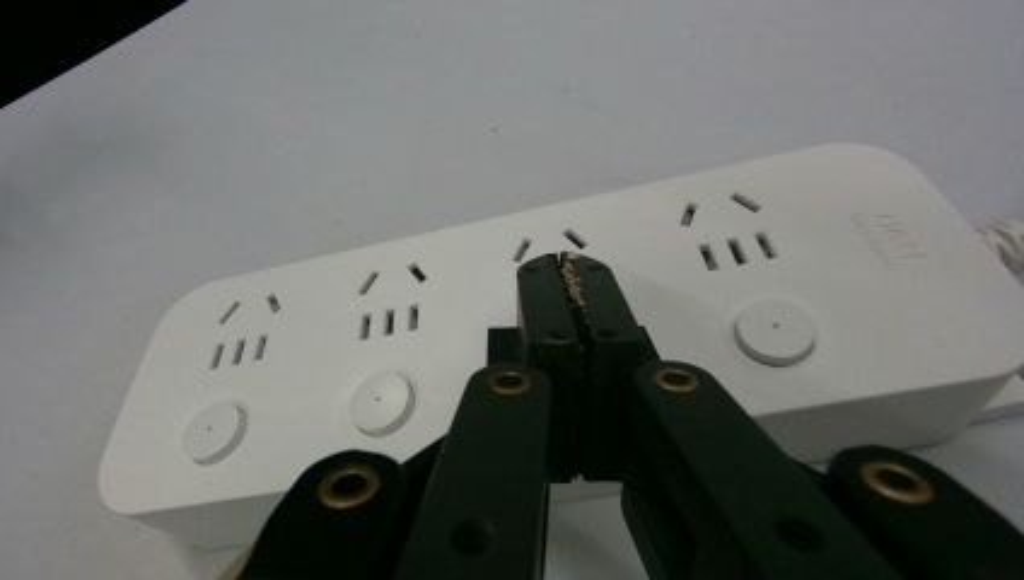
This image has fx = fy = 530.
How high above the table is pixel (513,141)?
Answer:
It's 0mm up.
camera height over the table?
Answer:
The camera is at 123mm.
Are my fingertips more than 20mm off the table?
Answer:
Yes
